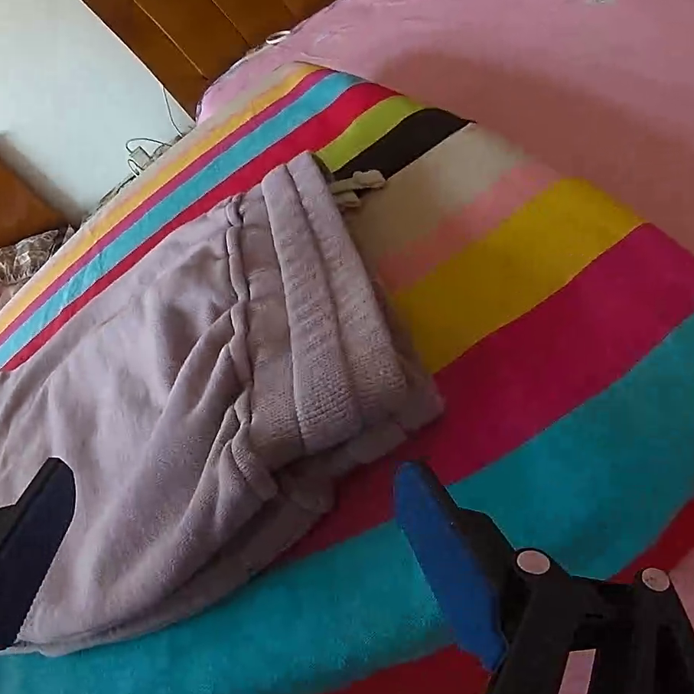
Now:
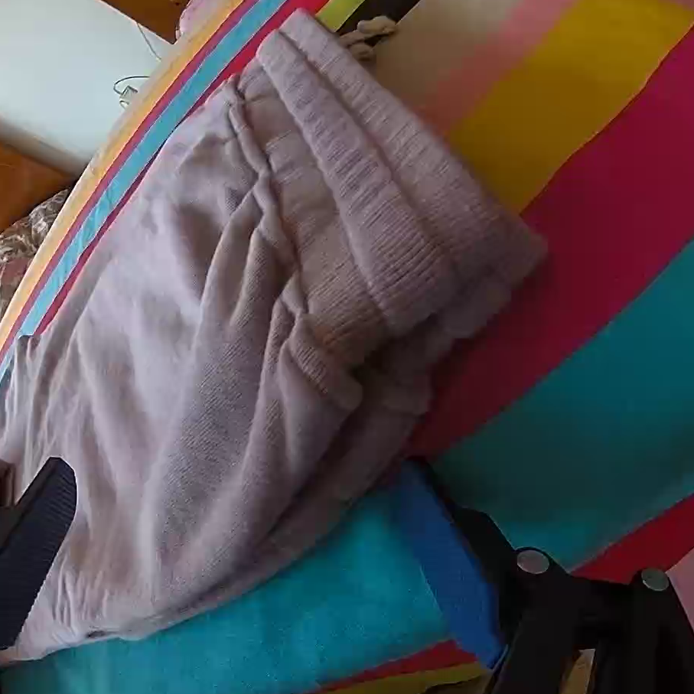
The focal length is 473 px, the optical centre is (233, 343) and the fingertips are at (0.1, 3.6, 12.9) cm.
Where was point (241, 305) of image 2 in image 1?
[201, 404]
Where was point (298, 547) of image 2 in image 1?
[206, 598]
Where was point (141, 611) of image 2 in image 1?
[71, 628]
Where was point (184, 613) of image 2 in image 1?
[104, 636]
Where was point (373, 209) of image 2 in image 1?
[316, 355]
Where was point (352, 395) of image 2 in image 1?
[269, 490]
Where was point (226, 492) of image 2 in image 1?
[160, 542]
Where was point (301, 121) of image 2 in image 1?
[282, 260]
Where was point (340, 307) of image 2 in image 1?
[274, 425]
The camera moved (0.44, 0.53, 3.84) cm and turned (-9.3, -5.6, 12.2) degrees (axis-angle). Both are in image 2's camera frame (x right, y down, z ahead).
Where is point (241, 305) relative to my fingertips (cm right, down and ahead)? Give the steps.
In image 1: (201, 404)
Lens distortion: small
Corrected for the turn = (201, 404) rotated by (9.3, 5.6, -12.2) degrees = (252, 328)
Shift in y = 328 − 305 = 23 px
Pixels from centre = 328 − 343 = -15 px
Depth = (focal length × move down − pixels from centre × move ahead) / shift = (473 × 0.53 − (-15) × 3.84) / 23 = (250.69 − (-57.6)) / 23 = 308.29 / 23 = 13.4 cm
Right of the camera = (x − centre x) × depth / focal length = (241 − 233) × 13.4 / 473 = 0.2 cm
Down from the camera = (y − centre y) × depth / focal length = (305 − 343) × 13.4 / 473 = -1.1 cm
From the fingertips = (right, down, depth) − fingertips = (0.2, -1.1, 13.4) − (0.1, 3.6, 12.9) = (0.1, -4.7, 0.5) cm
Between the fingers? no
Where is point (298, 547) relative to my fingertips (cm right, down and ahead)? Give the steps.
In image 1: (206, 598)
Lens distortion: too large to triangulate
Estimated depth ≈ 12.9 cm
Right of the camera ≈ 1.9 cm
Down from the camera ≈ 6.0 cm
From the fingertips = (right, down, depth) − fingertips = (1.9, 6.0, 12.9) − (0.1, 3.6, 12.9) = (1.8, 2.4, 0.0) cm
Between the fingers? no
